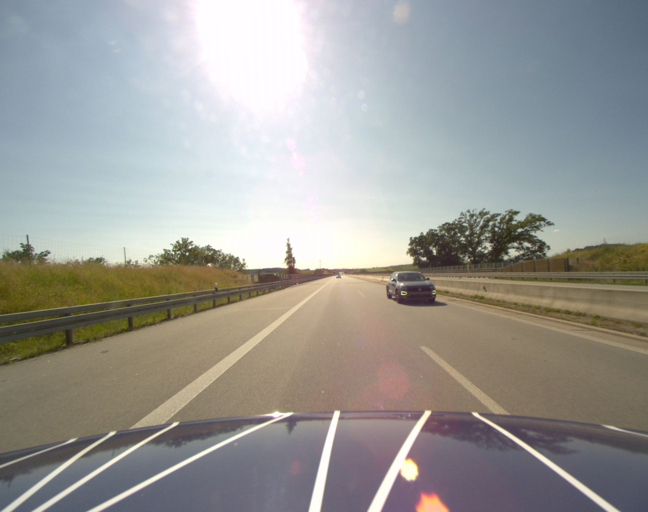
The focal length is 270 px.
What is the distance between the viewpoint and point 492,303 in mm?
10817

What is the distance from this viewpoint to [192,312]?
1385cm

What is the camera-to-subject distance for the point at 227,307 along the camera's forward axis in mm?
15105

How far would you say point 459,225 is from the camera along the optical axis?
73.1 meters

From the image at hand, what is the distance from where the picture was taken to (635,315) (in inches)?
234

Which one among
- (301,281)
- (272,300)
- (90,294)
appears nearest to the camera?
(90,294)

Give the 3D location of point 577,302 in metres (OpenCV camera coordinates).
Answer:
(7.58, 1.39, 7.54)

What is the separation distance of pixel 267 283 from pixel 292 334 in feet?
61.5

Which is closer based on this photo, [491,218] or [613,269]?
[613,269]

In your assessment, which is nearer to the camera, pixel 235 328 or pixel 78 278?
pixel 235 328

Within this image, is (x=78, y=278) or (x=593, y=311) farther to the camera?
(x=78, y=278)

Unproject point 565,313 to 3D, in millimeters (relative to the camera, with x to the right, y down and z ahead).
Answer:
(7448, 1759, 7772)

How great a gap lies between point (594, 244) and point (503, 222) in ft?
119

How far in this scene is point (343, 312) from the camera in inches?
437

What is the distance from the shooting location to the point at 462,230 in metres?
68.7

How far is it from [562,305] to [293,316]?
360 inches

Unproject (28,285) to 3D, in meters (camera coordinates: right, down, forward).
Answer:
(-11.09, 1.16, 10.67)

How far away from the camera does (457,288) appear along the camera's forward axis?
1577 cm

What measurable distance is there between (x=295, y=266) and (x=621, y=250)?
208ft

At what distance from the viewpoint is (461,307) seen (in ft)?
35.9

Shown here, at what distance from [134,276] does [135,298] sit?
3372mm

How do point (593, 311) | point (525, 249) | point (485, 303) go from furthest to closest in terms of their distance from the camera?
point (525, 249)
point (485, 303)
point (593, 311)

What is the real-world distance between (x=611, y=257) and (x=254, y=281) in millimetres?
35282
